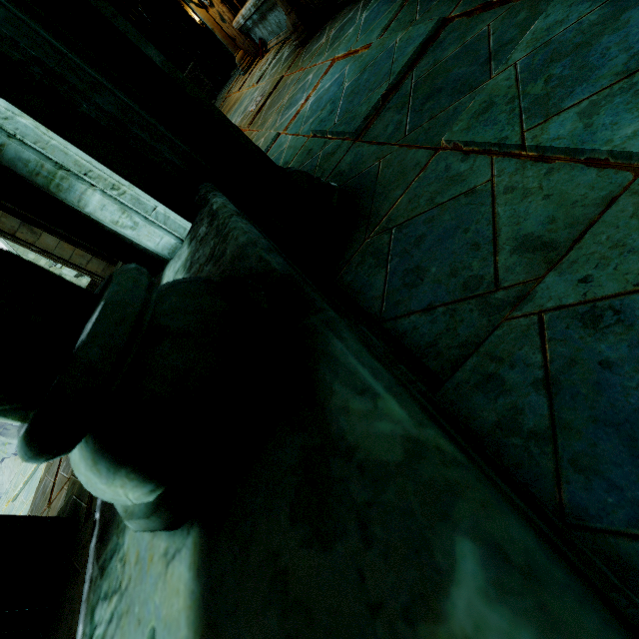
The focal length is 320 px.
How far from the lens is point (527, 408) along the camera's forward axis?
2.88 ft

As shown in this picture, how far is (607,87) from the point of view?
44.7 inches

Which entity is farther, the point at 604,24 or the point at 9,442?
the point at 9,442

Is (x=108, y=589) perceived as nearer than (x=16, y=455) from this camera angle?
Yes

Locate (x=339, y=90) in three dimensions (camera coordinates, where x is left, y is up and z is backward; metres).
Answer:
(-0.19, 2.12, -2.96)

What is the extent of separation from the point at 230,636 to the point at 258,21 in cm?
930

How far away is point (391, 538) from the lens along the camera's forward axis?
0.25 meters

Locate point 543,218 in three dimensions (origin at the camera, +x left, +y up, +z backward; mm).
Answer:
(-790, 357, -1126)

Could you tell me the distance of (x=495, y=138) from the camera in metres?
1.39

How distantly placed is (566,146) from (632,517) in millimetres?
1163

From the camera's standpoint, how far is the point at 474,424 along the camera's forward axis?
95 cm

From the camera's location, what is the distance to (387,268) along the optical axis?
1.56 meters

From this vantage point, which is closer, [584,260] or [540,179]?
[584,260]

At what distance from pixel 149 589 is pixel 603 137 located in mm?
1658

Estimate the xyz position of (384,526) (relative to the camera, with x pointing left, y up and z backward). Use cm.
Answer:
(-5, -17, -26)

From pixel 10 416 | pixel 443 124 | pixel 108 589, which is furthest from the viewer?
pixel 443 124

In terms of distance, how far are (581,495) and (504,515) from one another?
0.72 m

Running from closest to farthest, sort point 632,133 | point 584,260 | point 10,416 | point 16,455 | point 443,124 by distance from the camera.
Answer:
point 10,416 < point 584,260 < point 632,133 < point 443,124 < point 16,455

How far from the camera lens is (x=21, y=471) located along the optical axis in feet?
19.4

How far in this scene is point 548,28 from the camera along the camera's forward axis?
4.79 feet

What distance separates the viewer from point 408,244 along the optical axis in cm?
153

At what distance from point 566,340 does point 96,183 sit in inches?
59.2

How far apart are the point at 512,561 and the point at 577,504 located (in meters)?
0.75
